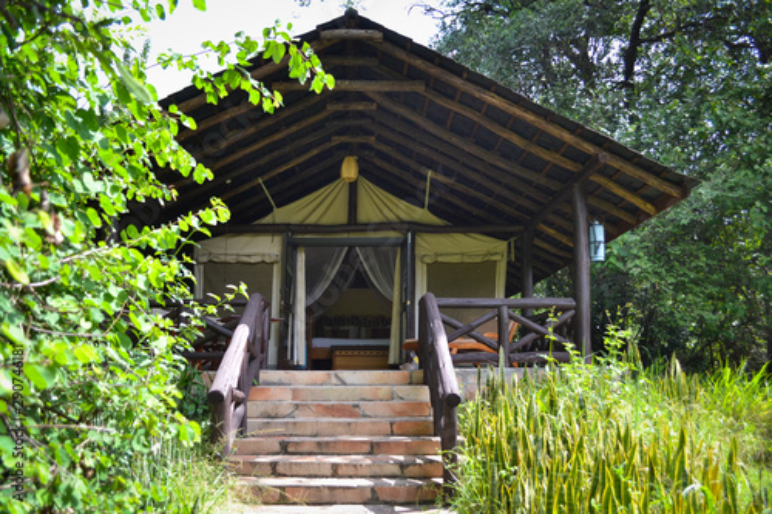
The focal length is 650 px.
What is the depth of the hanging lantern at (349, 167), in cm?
835.2
